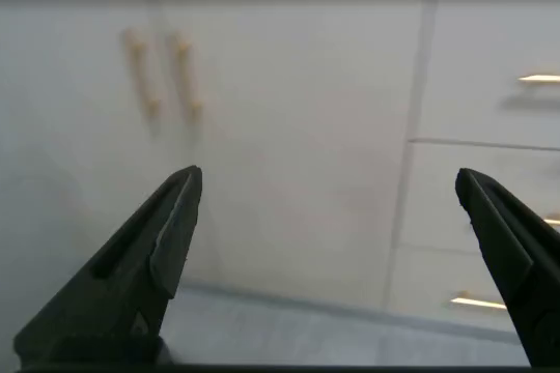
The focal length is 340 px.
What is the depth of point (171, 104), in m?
0.604
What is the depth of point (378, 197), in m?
0.655
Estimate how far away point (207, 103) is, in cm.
59.3
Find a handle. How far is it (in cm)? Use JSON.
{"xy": [136, 46], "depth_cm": 53.6}
